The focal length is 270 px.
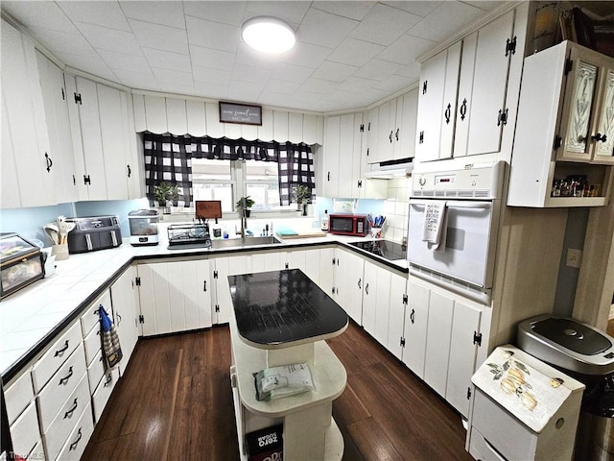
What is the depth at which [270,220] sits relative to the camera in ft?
11.4

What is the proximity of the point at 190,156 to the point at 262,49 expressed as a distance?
1788 millimetres

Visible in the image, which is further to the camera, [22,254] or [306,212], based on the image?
[306,212]

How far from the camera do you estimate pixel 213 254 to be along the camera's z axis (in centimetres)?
271

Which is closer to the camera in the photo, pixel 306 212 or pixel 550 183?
pixel 550 183

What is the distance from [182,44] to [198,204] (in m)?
1.62

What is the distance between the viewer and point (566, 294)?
1.69m

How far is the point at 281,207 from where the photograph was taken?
12.0 ft

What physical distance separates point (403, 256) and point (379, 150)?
125cm

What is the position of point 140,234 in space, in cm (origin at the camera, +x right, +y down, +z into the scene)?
(-168, 4, 269)

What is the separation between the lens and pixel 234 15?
60.1 inches

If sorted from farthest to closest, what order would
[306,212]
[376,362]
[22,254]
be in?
[306,212] → [376,362] → [22,254]

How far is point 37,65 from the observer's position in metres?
1.80

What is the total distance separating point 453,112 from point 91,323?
258cm

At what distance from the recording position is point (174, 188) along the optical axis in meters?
3.07

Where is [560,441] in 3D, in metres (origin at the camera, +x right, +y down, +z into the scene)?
(1.22, 1.01, 1.28)

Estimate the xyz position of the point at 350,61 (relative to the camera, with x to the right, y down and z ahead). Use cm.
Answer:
(34, -129, 204)

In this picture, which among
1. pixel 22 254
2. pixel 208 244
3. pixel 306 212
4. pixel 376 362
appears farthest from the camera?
pixel 306 212

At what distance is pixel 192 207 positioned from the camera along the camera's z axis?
3.26 metres

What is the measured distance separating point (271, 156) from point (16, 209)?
7.86ft

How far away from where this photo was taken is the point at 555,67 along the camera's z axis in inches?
47.6

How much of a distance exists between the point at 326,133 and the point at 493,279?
2569mm
